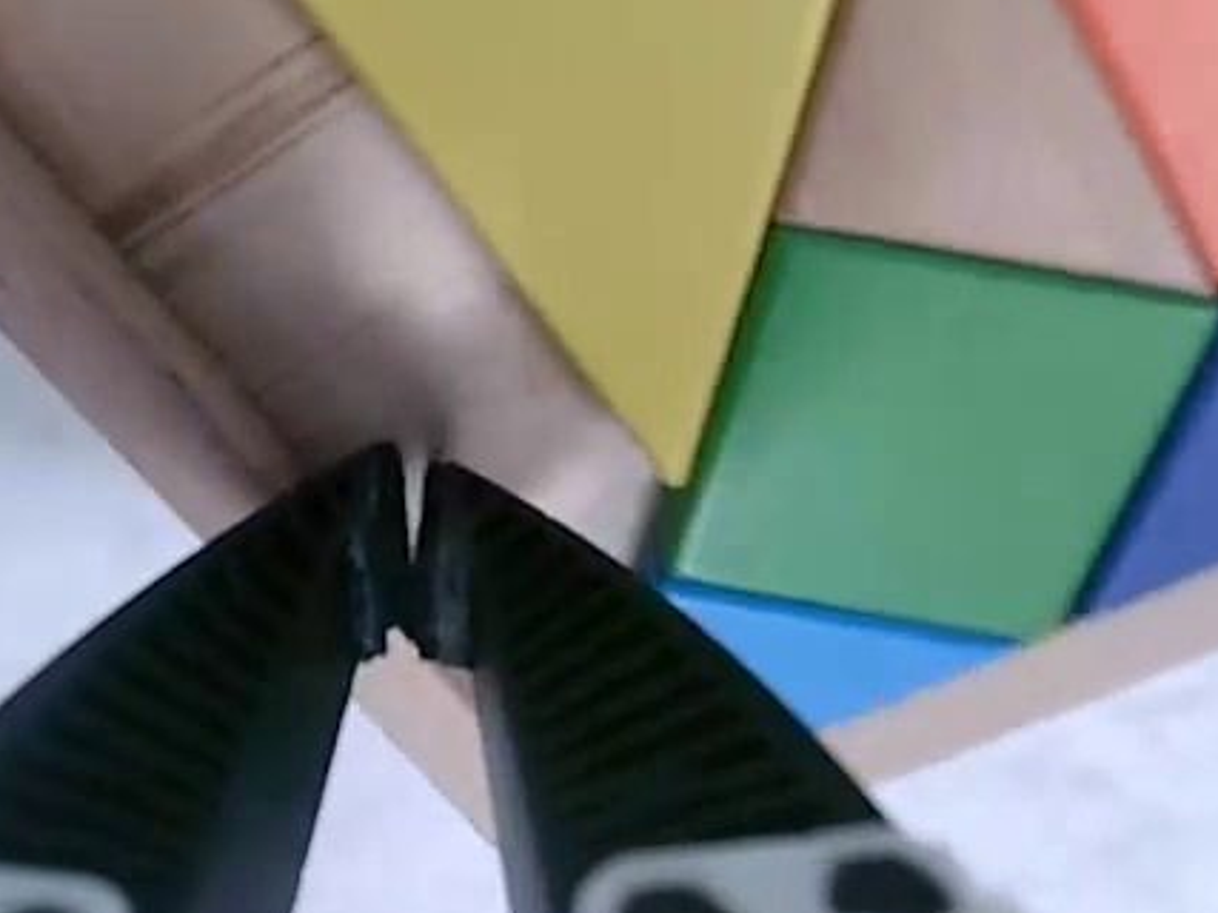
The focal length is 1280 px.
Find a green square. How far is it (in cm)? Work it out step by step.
Pixel: (939, 417)
Endpoints: (720, 396), (1136, 479)
Size in the image = sqrt((1136 - 720)^2 + (479 - 396)^2) = 424 px
Actual size: about 5.0 cm
Distance = focal length * actual size / size in the image = 1280 * 5.0 / 424 = 15.1 cm
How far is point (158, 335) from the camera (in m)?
0.13
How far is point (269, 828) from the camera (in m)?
0.10
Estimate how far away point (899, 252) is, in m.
0.14
